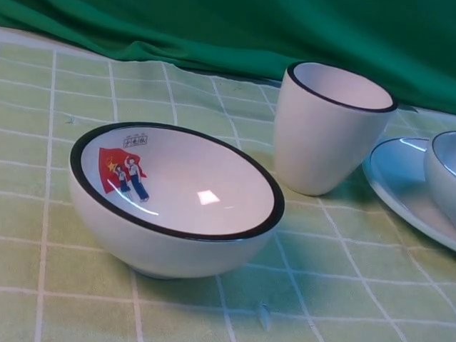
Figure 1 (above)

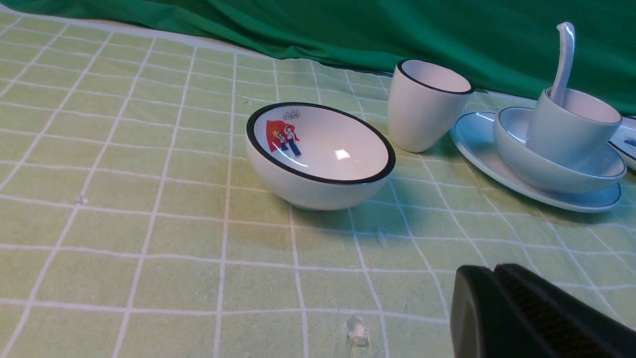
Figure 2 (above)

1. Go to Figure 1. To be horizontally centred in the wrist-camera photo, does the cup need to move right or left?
Left
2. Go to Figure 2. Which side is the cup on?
Right
